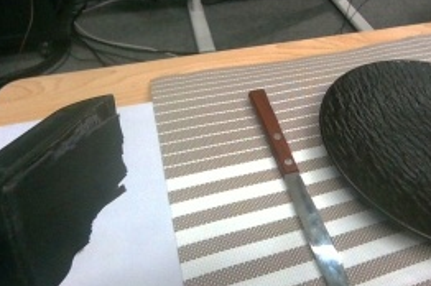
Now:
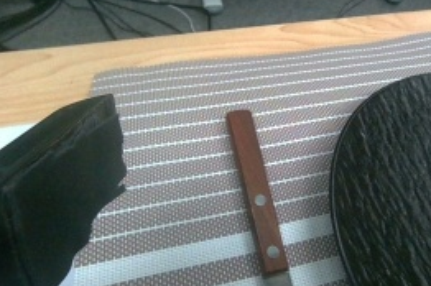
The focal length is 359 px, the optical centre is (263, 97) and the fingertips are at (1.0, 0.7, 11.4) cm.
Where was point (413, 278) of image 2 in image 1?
[374, 168]
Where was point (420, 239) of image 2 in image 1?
[378, 151]
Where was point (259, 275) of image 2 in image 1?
[281, 178]
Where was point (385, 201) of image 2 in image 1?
[355, 132]
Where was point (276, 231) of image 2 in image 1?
[290, 151]
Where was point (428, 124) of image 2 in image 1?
[381, 91]
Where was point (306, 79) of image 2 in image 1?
[300, 73]
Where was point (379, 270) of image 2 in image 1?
[353, 163]
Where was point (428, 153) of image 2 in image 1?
[382, 108]
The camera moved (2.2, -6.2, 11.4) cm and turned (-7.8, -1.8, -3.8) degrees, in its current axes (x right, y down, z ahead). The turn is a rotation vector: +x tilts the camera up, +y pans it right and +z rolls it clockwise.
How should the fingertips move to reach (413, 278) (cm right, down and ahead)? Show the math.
Match in image 1: (374, 168)
Lens distortion: small
Corrected for the turn = (374, 168) rotated by (7.8, 1.8, 3.8) degrees = (381, 126)
Shift in y = 126 - 278 = -152 px
Pixels from centre = 126 - 97 = 29 px
Depth = (focal length * move down - pixels from centre * move ahead) / shift = (359 * (-6.2) - 29 * 11.4) / (-152) = (-2225.8 - 330.6) / (-152) = -2556.4 / (-152) = 16.8 cm
Right of the camera ≈ 7.1 cm
Down from the camera ≈ 8.6 cm
Offset = (right, down, depth) - fingertips = (7.1, 8.6, 16.8) - (1.0, 0.7, 11.4) = (6.1, 7.9, 5.4) cm
Is that point where the fingertips would close? no
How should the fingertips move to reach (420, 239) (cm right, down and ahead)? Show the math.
Match in image 1: (378, 151)
Lens distortion: small
Corrected for the turn = (378, 151) rotated by (7.8, 1.8, 3.8) degrees = (387, 110)
Shift in y = 110 - 239 = -129 px
Pixels from centre = 110 - 97 = 13 px
Depth = (focal length * move down - pixels from centre * move ahead) / shift = (359 * (-6.2) - 13 * 11.4) / (-129) = (-2225.8 - 148.2) / (-129) = -2374 / (-129) = 18.4 cm
Right of the camera = (x - centre x) * depth / focal length = (420 - 263) * 18.4 / 359 = 8.0 cm
Down from the camera = (y - centre y) * depth / focal length = (239 - 97) * 18.4 / 359 = 7.3 cm
Offset = (right, down, depth) - fingertips = (8.0, 7.3, 18.4) - (1.0, 0.7, 11.4) = (7.0, 6.6, 7.0) cm
Is that point where the fingertips would close? no
